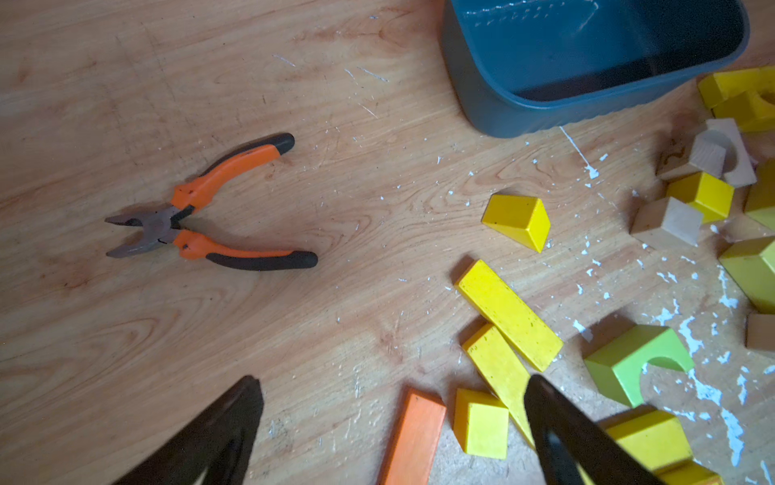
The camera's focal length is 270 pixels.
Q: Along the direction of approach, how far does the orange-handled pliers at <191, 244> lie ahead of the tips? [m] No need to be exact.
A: 0.12 metres
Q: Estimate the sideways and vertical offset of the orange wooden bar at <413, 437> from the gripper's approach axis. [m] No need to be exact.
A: 0.02 metres to the right / 0.12 metres down
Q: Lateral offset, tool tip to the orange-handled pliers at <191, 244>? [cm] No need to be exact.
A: 15 centimetres to the left
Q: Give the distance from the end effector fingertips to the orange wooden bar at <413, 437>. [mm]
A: 135 millimetres
